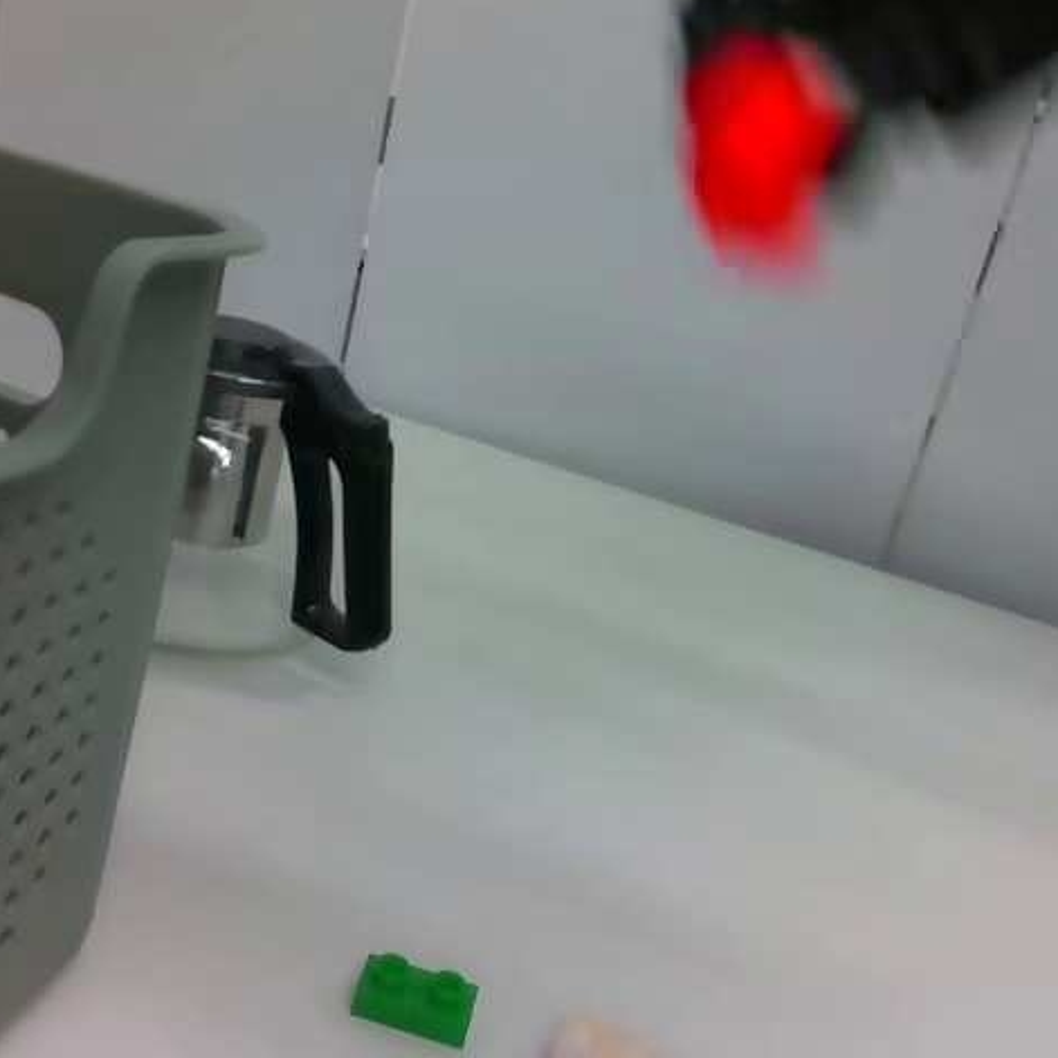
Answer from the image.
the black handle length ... 10.7 centimetres
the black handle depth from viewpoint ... 50.1 centimetres
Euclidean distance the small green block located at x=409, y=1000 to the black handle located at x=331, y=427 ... 21.4 centimetres
